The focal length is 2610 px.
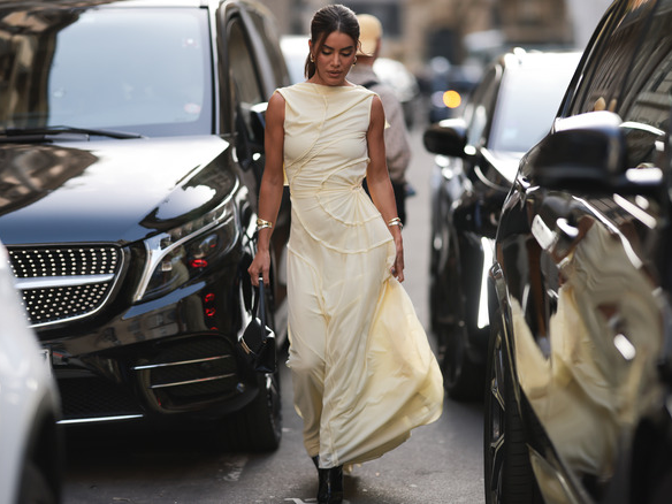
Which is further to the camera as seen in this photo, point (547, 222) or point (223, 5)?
point (223, 5)

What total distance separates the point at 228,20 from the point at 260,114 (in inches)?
73.8

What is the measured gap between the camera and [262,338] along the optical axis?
31.7ft

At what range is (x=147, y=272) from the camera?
378 inches

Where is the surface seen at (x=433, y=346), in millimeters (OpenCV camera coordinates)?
(571, 557, 15313)

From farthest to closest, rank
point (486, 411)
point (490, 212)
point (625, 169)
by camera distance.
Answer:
point (490, 212)
point (486, 411)
point (625, 169)

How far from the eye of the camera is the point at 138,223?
9.68m

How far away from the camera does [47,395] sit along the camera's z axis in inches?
206

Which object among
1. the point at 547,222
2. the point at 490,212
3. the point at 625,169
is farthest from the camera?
the point at 490,212

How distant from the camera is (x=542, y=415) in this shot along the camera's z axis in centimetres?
621

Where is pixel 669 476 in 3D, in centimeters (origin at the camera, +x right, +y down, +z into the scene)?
(52, 35, 411)

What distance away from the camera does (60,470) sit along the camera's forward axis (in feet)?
17.6

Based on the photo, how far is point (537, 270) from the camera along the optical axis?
6738 mm

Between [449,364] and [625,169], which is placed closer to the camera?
[625,169]

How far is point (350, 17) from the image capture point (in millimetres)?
9545

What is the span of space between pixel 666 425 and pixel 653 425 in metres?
0.14

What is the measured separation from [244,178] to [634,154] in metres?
4.96

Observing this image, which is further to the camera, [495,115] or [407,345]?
[495,115]

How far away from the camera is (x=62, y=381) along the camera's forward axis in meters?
9.62

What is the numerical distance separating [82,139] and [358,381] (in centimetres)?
241

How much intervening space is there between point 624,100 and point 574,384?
1767mm

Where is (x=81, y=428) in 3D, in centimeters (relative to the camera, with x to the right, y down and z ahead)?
(-97, 67, 991)

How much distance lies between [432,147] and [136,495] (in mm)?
3622
